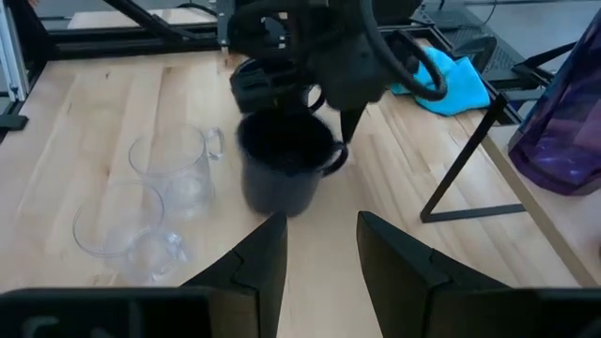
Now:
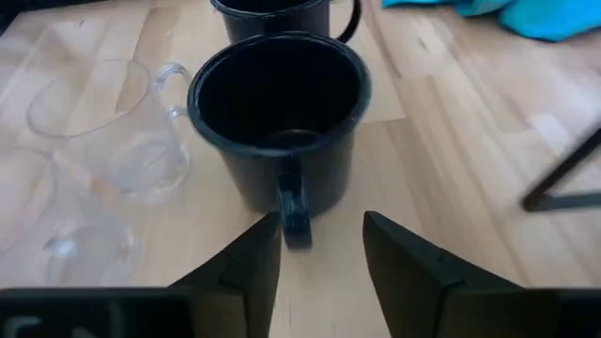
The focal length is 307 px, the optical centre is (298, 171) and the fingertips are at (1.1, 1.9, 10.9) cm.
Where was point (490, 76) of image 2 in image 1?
[408, 137]
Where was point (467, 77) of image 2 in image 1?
[393, 136]
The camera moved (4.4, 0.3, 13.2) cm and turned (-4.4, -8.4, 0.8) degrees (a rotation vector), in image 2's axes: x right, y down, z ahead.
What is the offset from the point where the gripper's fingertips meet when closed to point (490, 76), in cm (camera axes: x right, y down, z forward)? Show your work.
Same point in image 1: (408, 137)
Lens distortion: small
With the camera's turn undone = (408, 137) rotated by (4.4, 8.4, -0.8) degrees = (463, 108)
Disparity in y = 108 - 76 = 32 px
Pixels from centre = 108 - 171 = -63 px
Depth = (focal length * move down - pixels from centre * move ahead) / disparity = (307 * 0.3 - (-63) * 13.2) / 32 = (92.1 - (-831.6)) / 32 = 923.7 / 32 = 28.9 cm
Right of the camera ≈ 18.3 cm
Down from the camera ≈ -9.0 cm
From the fingertips = (right, down, depth) - fingertips = (18.3, -9.0, 28.9) - (1.1, 1.9, 10.9) = (17.2, -10.9, 18.0) cm
Between the fingers? no
